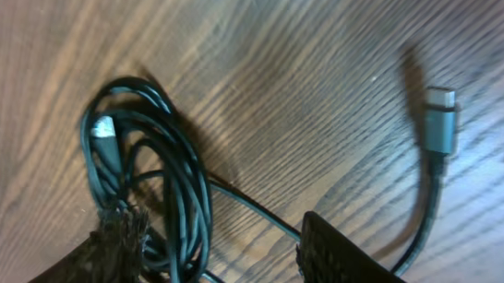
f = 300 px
Turned a quarter turn clockwise, would the coil at pixel (163, 163) sit above the silver-tipped plug at pixel (440, 122) in the picture? Answer: yes
If this photo were mirrored left-to-right, would the coil at pixel (163, 163) appear on the right or left of the silver-tipped plug at pixel (440, 122)? Answer: right
Applying a synthetic depth-of-field filter focused right near the lens, which would lose less detail, the coil at pixel (163, 163) or the silver-tipped plug at pixel (440, 122)? Answer: the silver-tipped plug
Does the silver-tipped plug at pixel (440, 122) fail to be farther from the lens than the coil at pixel (163, 163)? Answer: yes
